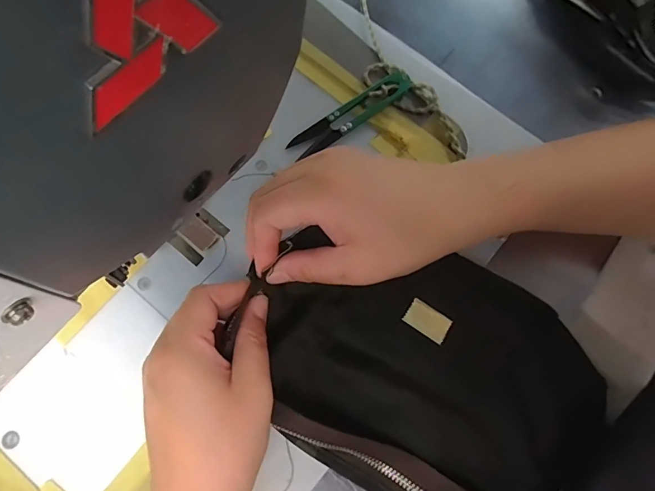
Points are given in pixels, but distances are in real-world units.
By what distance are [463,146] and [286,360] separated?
20.6 cm

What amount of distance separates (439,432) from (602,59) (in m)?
0.358

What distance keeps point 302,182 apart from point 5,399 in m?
0.222

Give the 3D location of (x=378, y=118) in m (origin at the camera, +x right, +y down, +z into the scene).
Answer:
(0.038, -0.097, 0.326)

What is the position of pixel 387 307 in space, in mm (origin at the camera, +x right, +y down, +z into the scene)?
(39, 42, 283)

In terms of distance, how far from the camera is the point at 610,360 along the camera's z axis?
31.6 centimetres

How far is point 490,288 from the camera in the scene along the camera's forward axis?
29.7cm

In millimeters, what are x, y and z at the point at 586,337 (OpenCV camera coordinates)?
(185, 66, 321)

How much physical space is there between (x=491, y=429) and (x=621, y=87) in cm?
32.3

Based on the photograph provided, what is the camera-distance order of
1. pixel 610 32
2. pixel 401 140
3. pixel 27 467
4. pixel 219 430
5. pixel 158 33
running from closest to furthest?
pixel 158 33 < pixel 219 430 < pixel 27 467 < pixel 401 140 < pixel 610 32

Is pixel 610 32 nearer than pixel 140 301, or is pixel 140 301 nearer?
pixel 140 301

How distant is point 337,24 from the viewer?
0.344 meters

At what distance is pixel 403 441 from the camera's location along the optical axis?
0.259m

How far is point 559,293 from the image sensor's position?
1.296 feet

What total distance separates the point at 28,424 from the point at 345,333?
20.1 centimetres

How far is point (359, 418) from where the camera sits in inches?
10.17

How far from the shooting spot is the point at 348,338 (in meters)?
0.275

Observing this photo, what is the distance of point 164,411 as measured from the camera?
0.192m

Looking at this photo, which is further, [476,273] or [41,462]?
[476,273]

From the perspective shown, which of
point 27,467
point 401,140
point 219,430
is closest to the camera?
point 219,430

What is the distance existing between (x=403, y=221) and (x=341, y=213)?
3.4 centimetres

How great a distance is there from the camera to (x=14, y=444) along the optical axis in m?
0.229

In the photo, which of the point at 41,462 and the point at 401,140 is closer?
the point at 41,462
